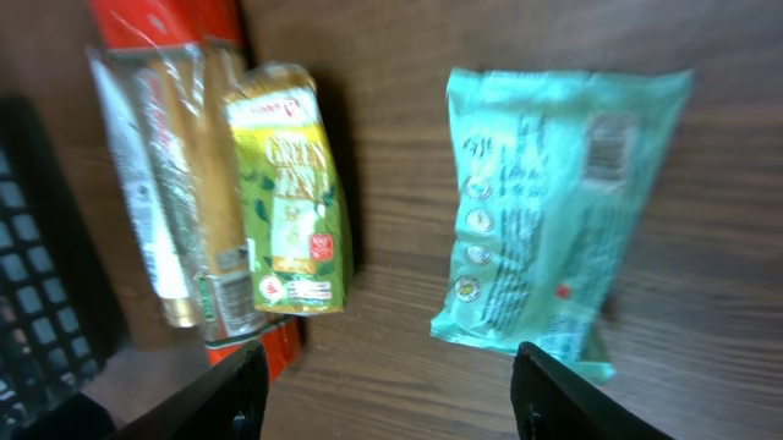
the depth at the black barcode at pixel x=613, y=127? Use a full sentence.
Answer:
The scene depth at the black barcode at pixel x=613, y=127 is 143 millimeters.
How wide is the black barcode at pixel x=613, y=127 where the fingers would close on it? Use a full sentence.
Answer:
From the image, the width of the black barcode at pixel x=613, y=127 is estimated at 14 millimeters.
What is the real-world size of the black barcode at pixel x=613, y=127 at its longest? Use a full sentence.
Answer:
Along its longest axis, the black barcode at pixel x=613, y=127 measures 25 millimeters.
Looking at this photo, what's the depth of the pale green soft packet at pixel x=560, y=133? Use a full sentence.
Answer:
The camera is separated from the pale green soft packet at pixel x=560, y=133 by 150 millimeters.
